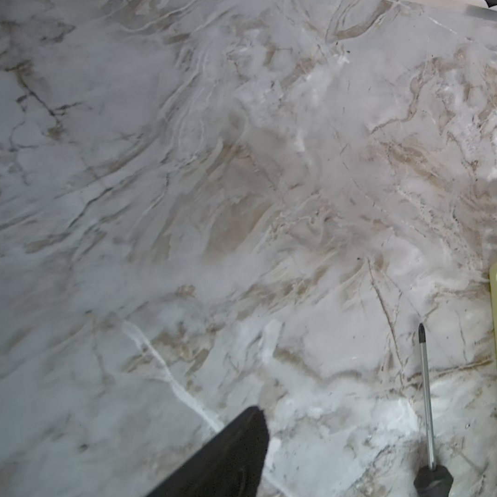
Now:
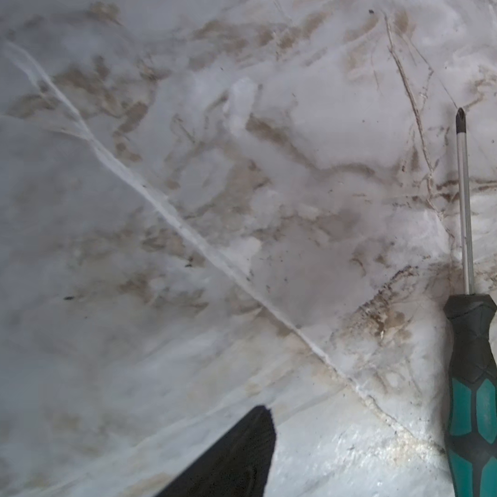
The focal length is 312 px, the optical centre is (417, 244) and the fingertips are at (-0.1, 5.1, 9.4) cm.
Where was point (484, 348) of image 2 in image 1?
out of view
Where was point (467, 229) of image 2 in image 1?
[429, 413]
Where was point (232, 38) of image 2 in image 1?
[266, 293]
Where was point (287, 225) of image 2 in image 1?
[299, 425]
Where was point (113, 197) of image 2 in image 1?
[182, 420]
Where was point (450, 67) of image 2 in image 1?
[414, 287]
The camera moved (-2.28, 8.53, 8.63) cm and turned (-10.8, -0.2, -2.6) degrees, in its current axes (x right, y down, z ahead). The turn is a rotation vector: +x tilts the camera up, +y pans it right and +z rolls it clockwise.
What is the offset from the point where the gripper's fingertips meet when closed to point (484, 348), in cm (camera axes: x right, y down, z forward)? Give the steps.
Same point in image 1: out of view, so can't triangulate
Depth by eye ≈ 16.0 cm
Right of the camera ≈ 3.4 cm
Down from the camera ≈ 5.0 cm
Offset = (right, down, depth) - fingertips = (3.4, 5.0, 16.0) - (-0.1, 5.1, 9.4) = (3.5, -0.1, 6.6) cm
Would the fingertips close on that exact spot? no
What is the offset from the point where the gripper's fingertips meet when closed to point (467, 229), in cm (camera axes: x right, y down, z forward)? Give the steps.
Same point in image 1: (429, 413)
Lens distortion: small, but non-square pixels can throw off triangulation
Depth by eye ≈ 17.9 cm
Right of the camera = (x - centre x) · depth / focal length = (467 - 417) · 17.9 / 312 = 2.9 cm
Down from the camera = (y - centre y) · depth / focal length = (229 - 244) · 17.9 / 312 = -0.9 cm
Offset = (right, down, depth) - fingertips = (2.9, -0.9, 17.9) - (-0.1, 5.1, 9.4) = (3.0, -6.0, 8.5) cm
Would the fingertips close on that exact spot? no
